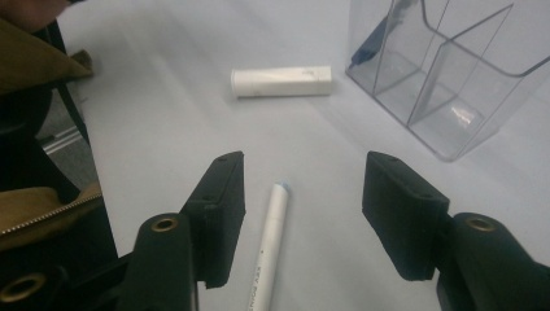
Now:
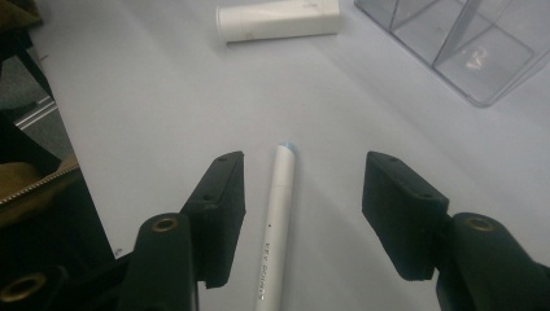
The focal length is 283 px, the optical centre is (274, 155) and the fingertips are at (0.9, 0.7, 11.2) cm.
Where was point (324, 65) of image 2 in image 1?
[318, 119]
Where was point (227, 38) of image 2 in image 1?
[239, 93]
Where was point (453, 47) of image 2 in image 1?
[422, 110]
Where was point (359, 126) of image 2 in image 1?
[345, 171]
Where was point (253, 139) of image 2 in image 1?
[253, 178]
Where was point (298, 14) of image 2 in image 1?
[298, 79]
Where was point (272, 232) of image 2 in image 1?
[264, 257]
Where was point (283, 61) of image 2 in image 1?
[283, 115]
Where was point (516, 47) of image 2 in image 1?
[474, 114]
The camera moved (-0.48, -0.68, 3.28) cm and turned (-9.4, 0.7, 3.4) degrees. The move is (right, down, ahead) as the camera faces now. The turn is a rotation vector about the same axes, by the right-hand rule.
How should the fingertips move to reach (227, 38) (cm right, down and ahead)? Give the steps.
Match in image 1: (239, 93)
Lens distortion: small
With the camera's turn undone = (239, 93) rotated by (9.4, -0.7, -3.4) degrees = (228, 44)
Parallax in y = 44 - 38 = 6 px, too small to triangulate
Depth ≈ 21.3 cm
Right of the camera = (x - centre x) × depth / focal length = (227 - 274) × 21.3 / 283 = -3.5 cm
Down from the camera = (y - centre y) × depth / focal length = (38 - 155) × 21.3 / 283 = -8.8 cm
Offset = (right, down, depth) - fingertips = (-3.5, -8.8, 21.3) - (0.9, 0.7, 11.2) = (-4.4, -9.5, 10.1) cm
Between the fingers? no
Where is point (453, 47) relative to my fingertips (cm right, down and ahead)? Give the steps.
Match in image 1: (422, 110)
Lens distortion: small
With the camera's turn undone = (422, 110) rotated by (9.4, -0.7, -3.4) degrees = (419, 52)
Parallax in x = 419 - 453 = -34 px
Pixels from centre = 419 - 274 = 145 px
Depth = (focal length × move right - pixels from centre × move ahead) / parallax = (283 × (-0.48) - 145 × 3.28) / (-34) = (-135.84 - 475.6) / (-34) = -611.44 / (-34) = 18.0 cm
Right of the camera ≈ 11.5 cm
Down from the camera ≈ -7.0 cm
Offset = (right, down, depth) - fingertips = (11.5, -7.0, 18.0) - (0.9, 0.7, 11.2) = (10.6, -7.7, 6.8) cm
Between the fingers? no
